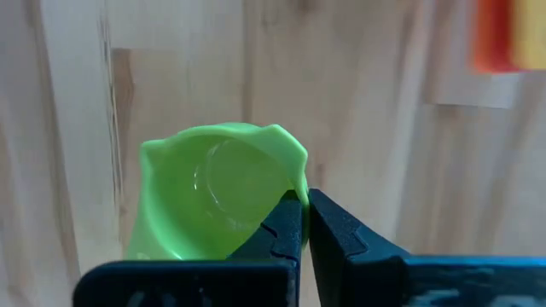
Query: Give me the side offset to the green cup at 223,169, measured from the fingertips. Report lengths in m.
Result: From here, 0.035 meters to the left.
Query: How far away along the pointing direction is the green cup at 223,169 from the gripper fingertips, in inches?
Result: That'd be 0.8 inches.
